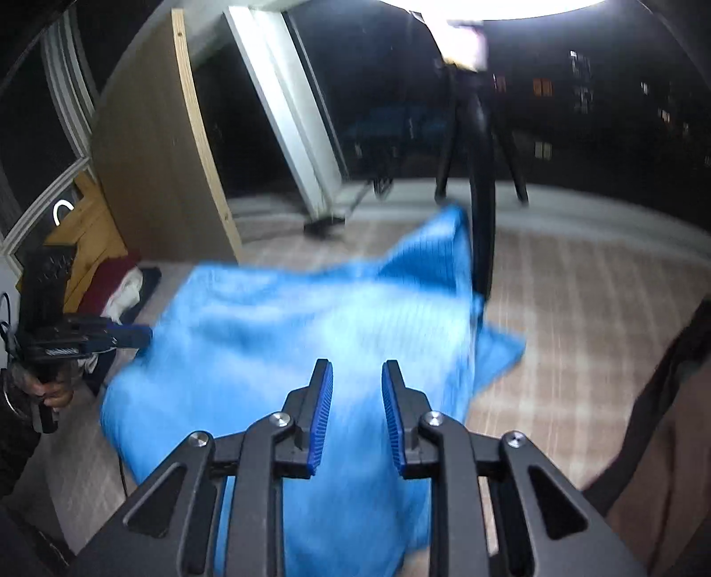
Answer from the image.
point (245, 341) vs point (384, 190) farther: Point (384, 190).
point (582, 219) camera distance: 25.2 centimeters.
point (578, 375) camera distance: 16.4 centimeters.
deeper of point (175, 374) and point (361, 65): Point (361, 65).
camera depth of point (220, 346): 21.2 centimeters.
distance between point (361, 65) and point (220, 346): 36.0 centimeters.
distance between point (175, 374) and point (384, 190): 36.1 centimeters.
